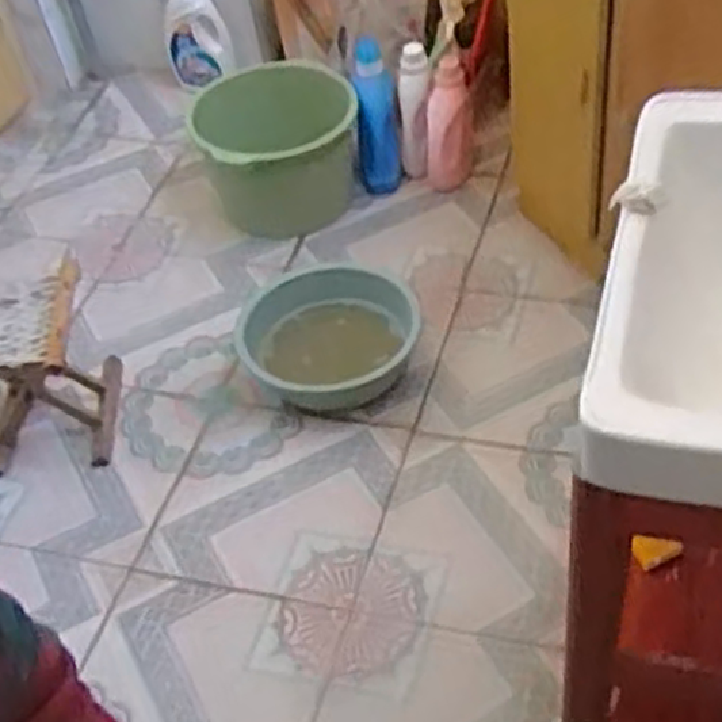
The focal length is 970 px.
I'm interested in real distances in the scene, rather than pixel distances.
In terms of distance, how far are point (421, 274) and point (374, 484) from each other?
55.3 cm

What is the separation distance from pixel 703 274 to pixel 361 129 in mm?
1310

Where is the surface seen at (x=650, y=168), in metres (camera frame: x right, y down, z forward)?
(0.305, -0.199, 1.035)

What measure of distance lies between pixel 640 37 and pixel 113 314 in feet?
4.079

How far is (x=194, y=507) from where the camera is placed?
68.21 inches

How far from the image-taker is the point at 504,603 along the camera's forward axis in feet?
4.903

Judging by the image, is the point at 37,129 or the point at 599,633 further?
the point at 37,129

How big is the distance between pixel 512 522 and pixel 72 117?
1647mm

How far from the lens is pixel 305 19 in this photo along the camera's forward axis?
7.829 ft

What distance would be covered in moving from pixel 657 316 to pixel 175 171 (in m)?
1.604

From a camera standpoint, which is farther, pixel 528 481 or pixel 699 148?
pixel 528 481

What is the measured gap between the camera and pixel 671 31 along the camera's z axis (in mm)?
1644

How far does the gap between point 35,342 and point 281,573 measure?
570 mm

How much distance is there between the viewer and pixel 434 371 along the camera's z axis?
1.874m

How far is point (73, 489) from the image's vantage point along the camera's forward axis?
1784 mm

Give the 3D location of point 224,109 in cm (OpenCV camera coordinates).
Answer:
(-27.7, -51.3, 215.2)

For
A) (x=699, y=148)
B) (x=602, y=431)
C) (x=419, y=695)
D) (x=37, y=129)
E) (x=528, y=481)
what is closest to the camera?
(x=602, y=431)

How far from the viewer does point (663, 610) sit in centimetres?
117.6

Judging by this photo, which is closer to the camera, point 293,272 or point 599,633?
point 599,633

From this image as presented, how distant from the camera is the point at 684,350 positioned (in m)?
0.972

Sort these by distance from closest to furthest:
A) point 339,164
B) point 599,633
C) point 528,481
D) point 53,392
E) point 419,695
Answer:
point 599,633 → point 419,695 → point 528,481 → point 53,392 → point 339,164

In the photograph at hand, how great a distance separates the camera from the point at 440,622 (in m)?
1.500

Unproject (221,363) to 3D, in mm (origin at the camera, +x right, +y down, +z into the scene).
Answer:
(-271, 11, 1968)
